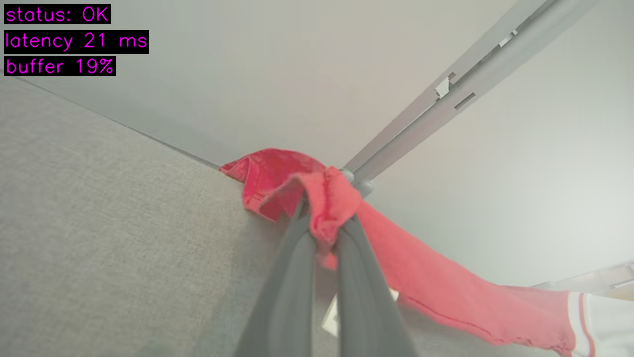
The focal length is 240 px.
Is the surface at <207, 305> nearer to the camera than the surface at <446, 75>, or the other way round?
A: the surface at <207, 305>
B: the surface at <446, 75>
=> A
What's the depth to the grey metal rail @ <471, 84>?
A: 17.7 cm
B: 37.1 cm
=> B
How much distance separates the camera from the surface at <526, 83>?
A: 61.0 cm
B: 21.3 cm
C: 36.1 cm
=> C
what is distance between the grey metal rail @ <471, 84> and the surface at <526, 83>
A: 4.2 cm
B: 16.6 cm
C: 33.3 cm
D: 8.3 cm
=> D
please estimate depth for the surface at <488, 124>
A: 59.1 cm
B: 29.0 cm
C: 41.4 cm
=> C
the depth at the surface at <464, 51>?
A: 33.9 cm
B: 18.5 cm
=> A
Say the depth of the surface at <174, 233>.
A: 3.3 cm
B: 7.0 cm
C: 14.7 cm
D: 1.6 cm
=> C
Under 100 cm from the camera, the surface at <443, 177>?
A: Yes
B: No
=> A
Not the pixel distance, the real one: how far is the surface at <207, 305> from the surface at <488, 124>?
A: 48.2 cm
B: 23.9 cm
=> A
